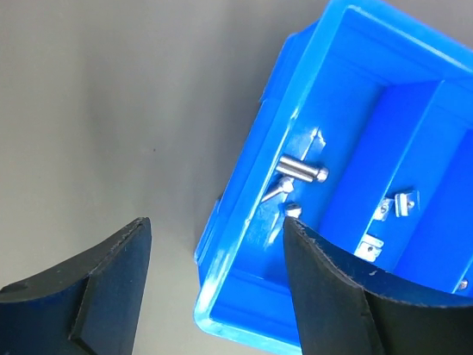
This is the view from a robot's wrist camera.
Q1. Along the direction of approach, how far does the bright blue rectangular plastic tray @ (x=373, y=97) lie ahead of the tips? [inches]
A1. 5.3

Q2. Checking alignment with the bright blue rectangular plastic tray: does the arm go left or right?
A2. right

